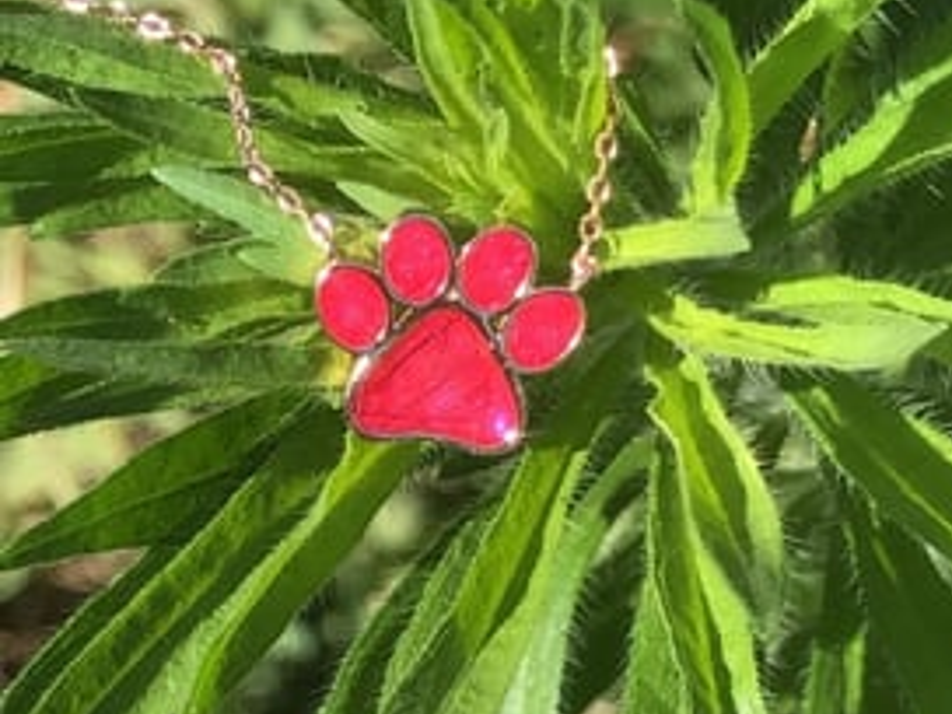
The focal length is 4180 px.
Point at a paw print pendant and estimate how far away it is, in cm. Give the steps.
Position in the image: (446, 334)
Opposite edges: (330, 334), (582, 330)
Apparent size = √((582 − 330)² + (334 − 330)²) = 252 px
Physical size ≈ 1.7 cm
Distance from the camera = focal length × physical size / apparent size = 4180 × 1.7 / 252 = 28.2 cm
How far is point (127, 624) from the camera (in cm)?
28.6
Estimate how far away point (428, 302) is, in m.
0.276
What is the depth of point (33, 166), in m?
0.287
